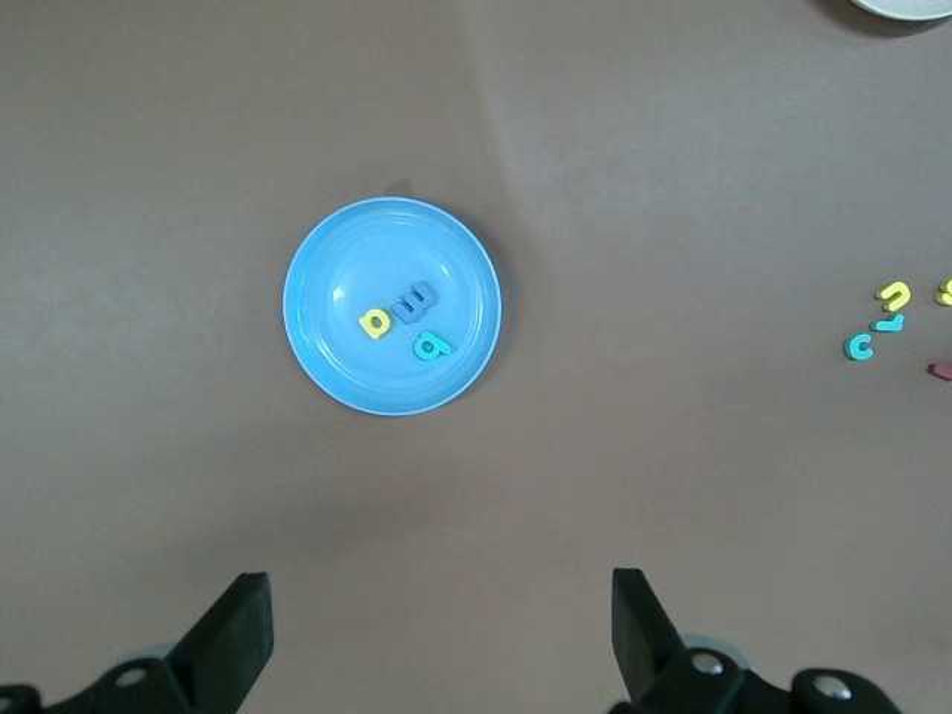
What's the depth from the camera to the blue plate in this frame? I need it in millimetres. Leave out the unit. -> 535
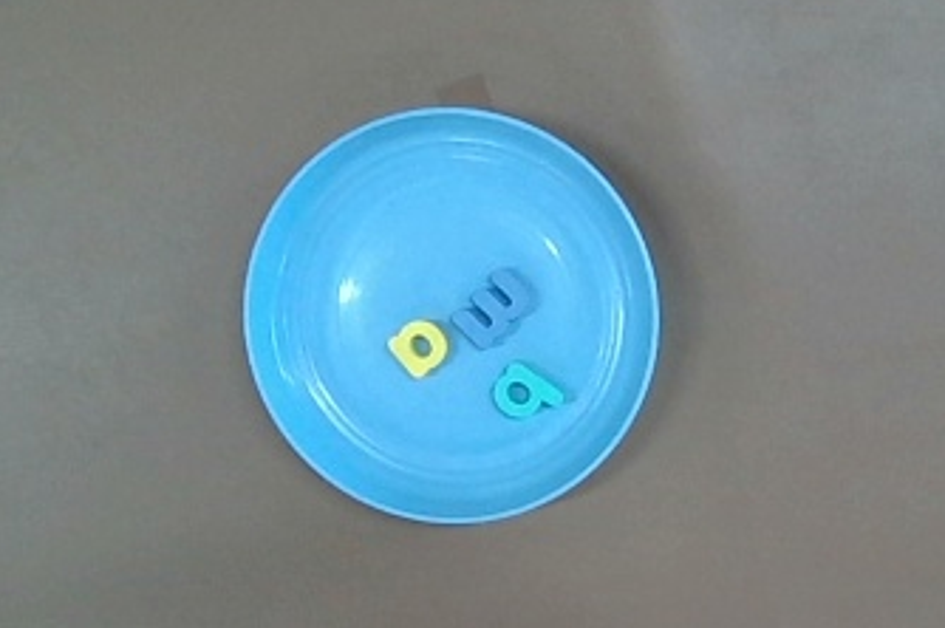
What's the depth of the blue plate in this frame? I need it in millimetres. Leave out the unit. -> 538
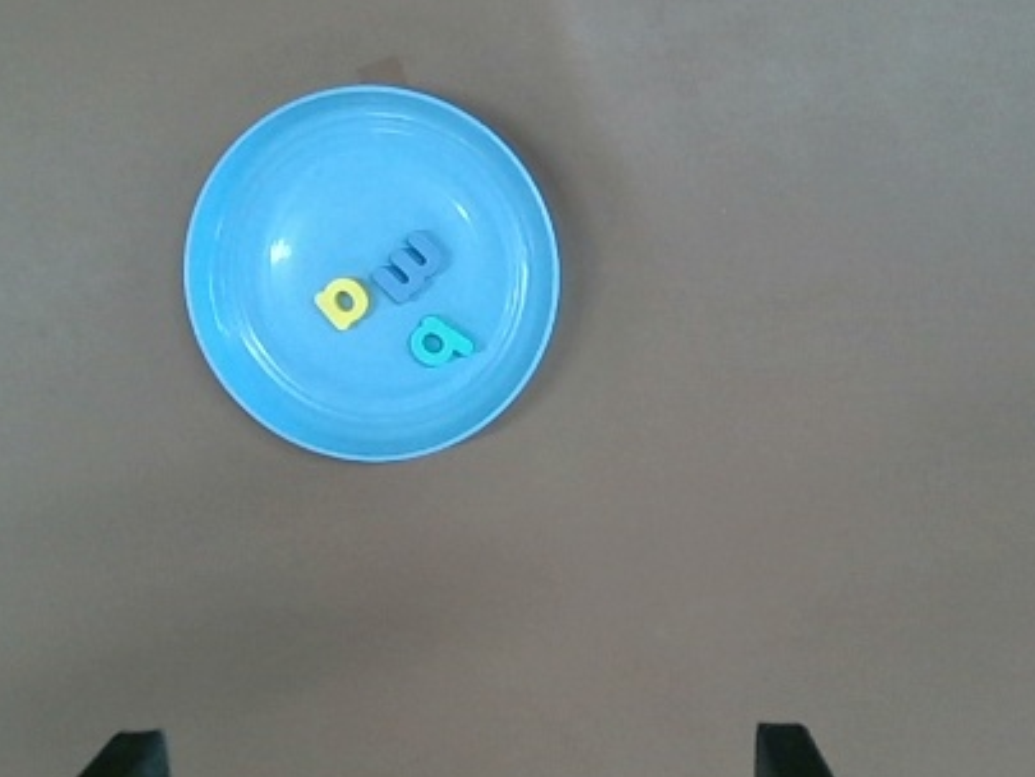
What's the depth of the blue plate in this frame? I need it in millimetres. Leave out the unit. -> 546
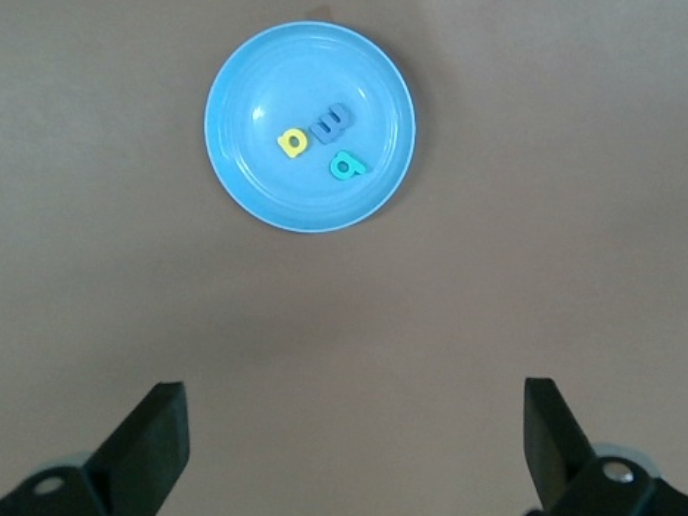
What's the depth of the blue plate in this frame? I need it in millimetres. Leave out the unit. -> 545
